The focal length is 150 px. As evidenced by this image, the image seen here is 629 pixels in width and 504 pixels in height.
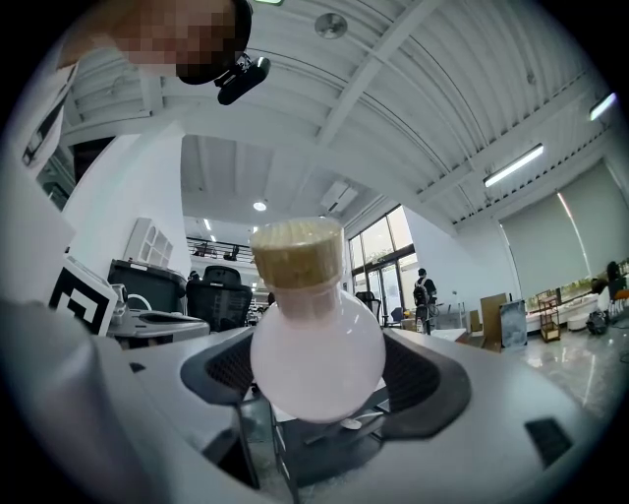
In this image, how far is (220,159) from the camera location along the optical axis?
157.15 inches

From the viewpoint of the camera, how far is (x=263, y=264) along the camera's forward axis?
5.2 centimetres

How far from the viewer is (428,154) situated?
1.434 metres

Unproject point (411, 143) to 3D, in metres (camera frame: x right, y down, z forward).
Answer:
(1.140, -1.363, 1.361)

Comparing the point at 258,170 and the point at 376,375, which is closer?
the point at 376,375

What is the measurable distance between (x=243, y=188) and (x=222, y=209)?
1269mm

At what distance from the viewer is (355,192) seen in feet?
16.675

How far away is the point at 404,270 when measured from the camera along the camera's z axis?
4440mm

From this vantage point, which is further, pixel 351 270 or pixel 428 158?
pixel 351 270

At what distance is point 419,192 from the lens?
82.82 inches

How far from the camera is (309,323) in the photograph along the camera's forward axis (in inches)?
2.38

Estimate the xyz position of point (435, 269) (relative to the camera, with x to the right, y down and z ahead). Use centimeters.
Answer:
(299.6, 33.1, 315.8)

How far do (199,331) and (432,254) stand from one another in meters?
4.438

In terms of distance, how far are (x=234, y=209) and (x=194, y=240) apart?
2138mm

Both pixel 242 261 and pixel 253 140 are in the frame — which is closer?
pixel 253 140

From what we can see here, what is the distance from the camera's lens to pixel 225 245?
5.707 metres

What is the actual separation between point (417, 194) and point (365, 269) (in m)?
4.120

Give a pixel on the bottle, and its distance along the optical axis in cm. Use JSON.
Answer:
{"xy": [317, 355], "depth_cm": 5.7}
